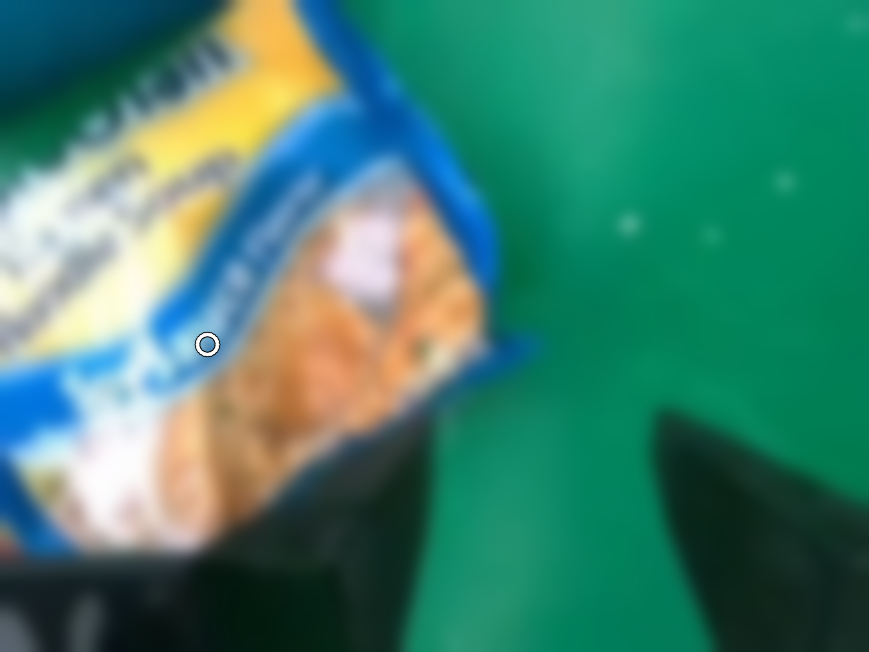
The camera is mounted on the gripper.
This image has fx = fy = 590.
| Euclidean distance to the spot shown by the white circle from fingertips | 3.2 inches |
